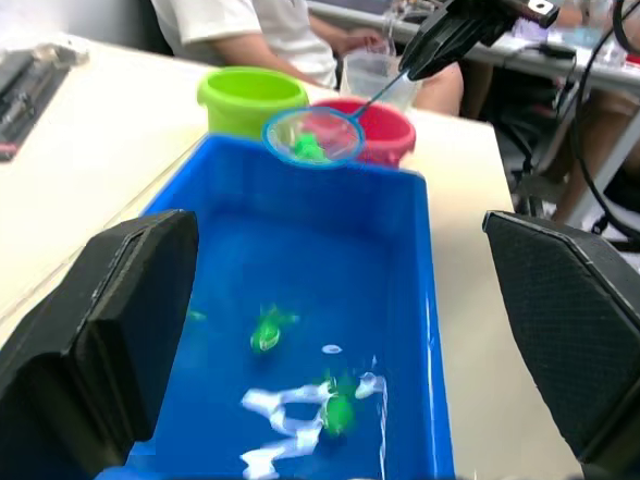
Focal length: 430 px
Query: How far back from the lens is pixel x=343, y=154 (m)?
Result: 0.308 m.
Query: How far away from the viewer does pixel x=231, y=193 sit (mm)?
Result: 378 mm.
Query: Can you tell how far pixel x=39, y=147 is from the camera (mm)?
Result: 454 mm.
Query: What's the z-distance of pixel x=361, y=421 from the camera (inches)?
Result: 9.5 in.
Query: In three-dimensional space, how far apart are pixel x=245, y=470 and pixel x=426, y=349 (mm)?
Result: 110 mm.
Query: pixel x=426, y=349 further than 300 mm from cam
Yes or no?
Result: No.
